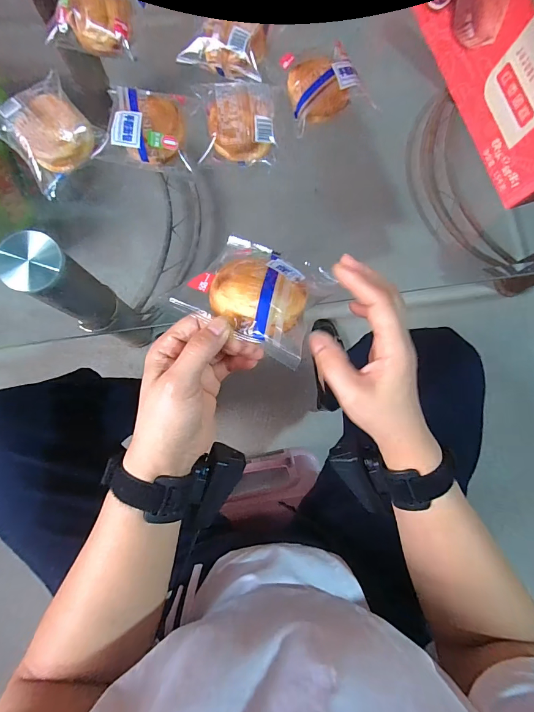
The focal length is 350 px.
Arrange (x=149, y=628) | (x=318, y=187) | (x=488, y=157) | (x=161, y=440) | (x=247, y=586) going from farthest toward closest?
1. (x=318, y=187)
2. (x=488, y=157)
3. (x=247, y=586)
4. (x=149, y=628)
5. (x=161, y=440)

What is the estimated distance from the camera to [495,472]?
1013 millimetres

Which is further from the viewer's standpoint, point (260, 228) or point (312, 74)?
point (260, 228)

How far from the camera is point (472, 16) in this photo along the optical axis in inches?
17.06

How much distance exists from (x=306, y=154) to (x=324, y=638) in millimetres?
969

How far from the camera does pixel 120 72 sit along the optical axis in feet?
3.295

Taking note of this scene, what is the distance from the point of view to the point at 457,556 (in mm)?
277

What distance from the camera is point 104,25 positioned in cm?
42.9

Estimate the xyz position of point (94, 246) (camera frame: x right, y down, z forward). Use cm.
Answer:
(-44.4, -28.1, 89.7)

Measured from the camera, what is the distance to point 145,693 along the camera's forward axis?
0.679 feet

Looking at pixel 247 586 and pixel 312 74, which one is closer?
pixel 247 586

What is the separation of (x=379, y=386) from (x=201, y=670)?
0.695ft

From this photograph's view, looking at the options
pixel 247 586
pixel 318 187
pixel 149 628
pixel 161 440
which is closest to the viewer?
pixel 161 440

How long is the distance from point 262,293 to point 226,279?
35mm

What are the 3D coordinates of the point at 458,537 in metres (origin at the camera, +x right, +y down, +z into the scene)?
(0.152, 0.144, 0.276)

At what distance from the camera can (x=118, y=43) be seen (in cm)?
43.7

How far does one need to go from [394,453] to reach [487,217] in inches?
41.51

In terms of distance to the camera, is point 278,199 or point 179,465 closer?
point 179,465

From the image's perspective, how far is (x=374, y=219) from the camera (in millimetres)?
953

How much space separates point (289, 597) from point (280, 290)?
0.258m

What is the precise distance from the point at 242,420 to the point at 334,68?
0.688 meters

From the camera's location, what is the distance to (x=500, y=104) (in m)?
0.437

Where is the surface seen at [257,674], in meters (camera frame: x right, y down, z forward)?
(-0.006, 0.185, 0.202)
